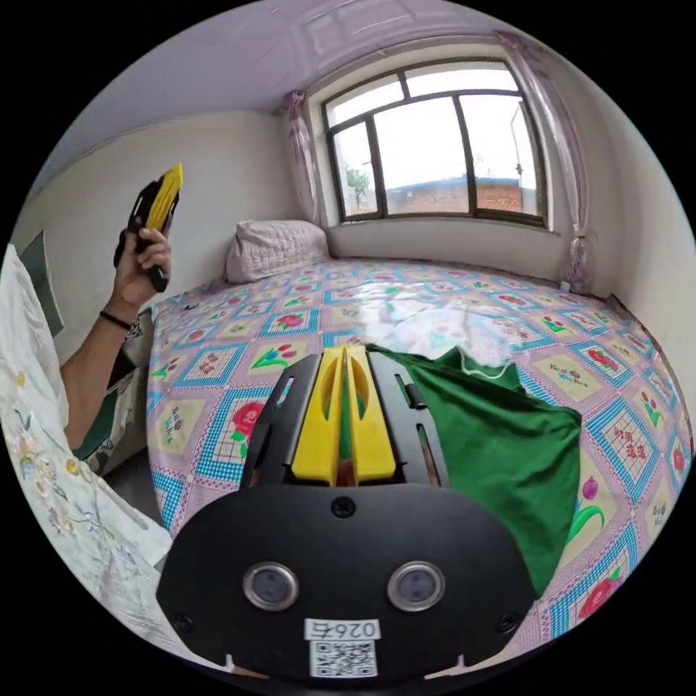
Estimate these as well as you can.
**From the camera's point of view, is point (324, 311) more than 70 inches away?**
No.

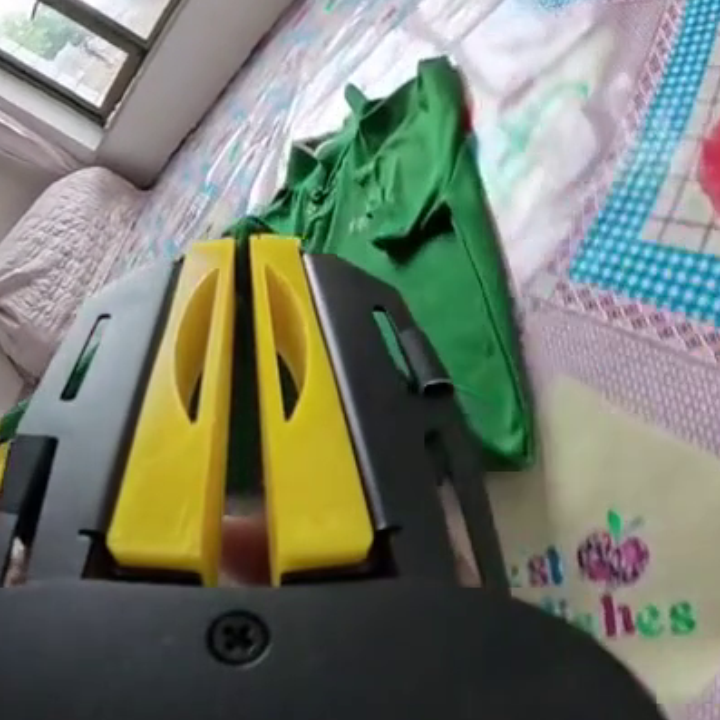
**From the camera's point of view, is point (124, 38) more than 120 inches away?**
No.

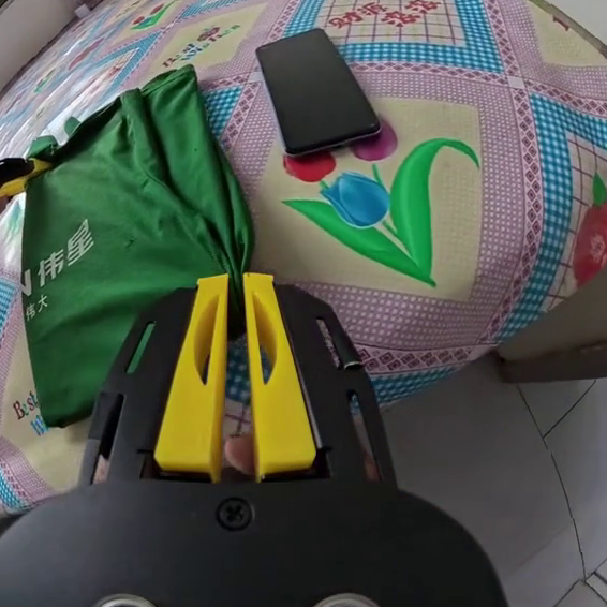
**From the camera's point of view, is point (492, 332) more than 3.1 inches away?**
Yes.

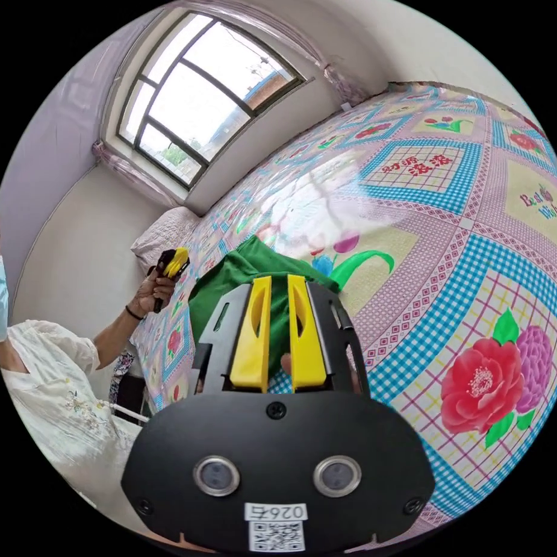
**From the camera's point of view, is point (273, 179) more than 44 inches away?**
No.

